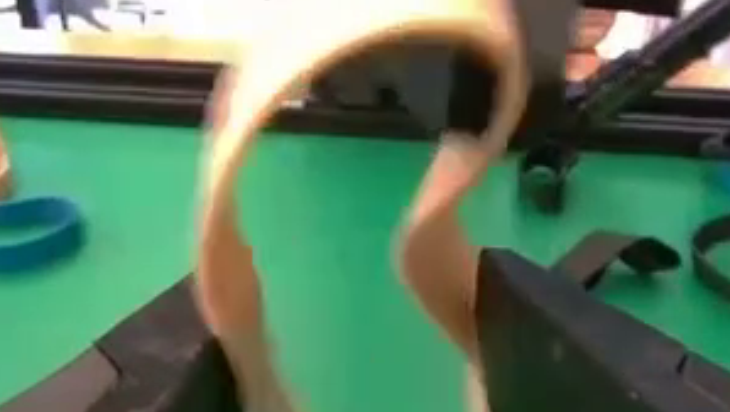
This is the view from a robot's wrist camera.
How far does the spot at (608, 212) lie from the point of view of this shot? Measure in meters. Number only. 0.44
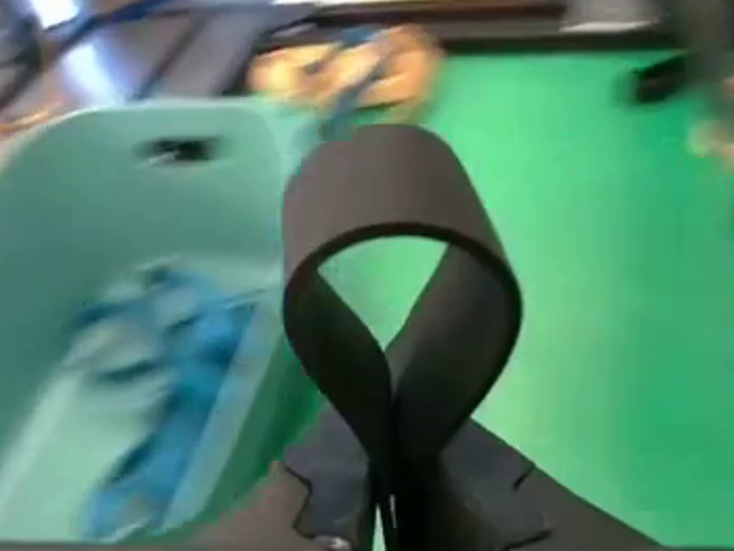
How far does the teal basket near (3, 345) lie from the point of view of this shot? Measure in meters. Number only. 0.37
